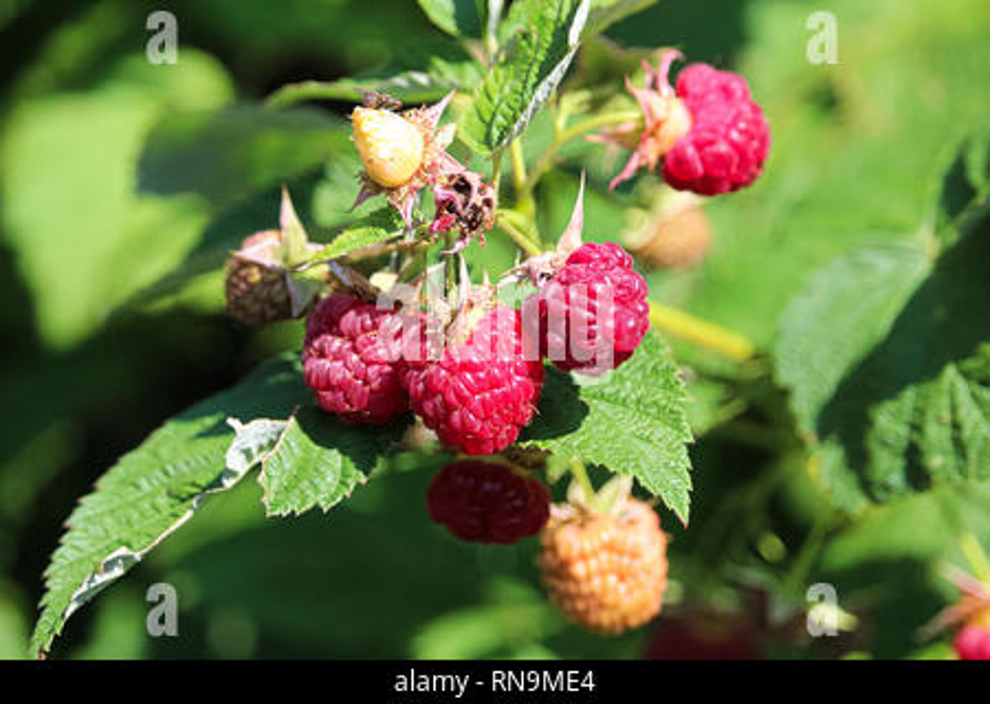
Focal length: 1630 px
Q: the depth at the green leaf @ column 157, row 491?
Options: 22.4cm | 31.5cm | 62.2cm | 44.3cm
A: 22.4cm
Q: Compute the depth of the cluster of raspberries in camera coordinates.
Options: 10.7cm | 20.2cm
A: 20.2cm
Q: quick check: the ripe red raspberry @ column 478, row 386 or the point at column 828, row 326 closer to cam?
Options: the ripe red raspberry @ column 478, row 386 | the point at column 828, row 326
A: the ripe red raspberry @ column 478, row 386
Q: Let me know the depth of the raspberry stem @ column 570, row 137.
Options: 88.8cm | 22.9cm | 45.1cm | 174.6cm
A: 22.9cm
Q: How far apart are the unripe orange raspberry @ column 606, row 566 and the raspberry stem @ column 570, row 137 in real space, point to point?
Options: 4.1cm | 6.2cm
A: 6.2cm
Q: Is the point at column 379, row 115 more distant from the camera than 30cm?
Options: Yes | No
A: No
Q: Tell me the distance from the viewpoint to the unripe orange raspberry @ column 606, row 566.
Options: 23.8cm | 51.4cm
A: 23.8cm
